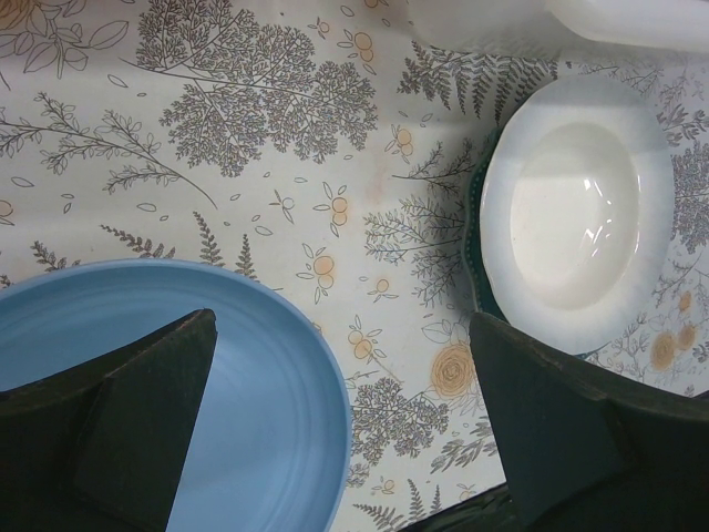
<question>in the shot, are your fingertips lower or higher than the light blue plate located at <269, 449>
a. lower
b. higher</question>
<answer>b.</answer>
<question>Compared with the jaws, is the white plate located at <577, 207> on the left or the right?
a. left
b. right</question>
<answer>b.</answer>
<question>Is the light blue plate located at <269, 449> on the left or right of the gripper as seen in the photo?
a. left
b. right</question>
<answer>a.</answer>
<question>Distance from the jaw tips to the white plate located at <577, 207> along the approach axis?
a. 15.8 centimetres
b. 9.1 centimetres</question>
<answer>a.</answer>
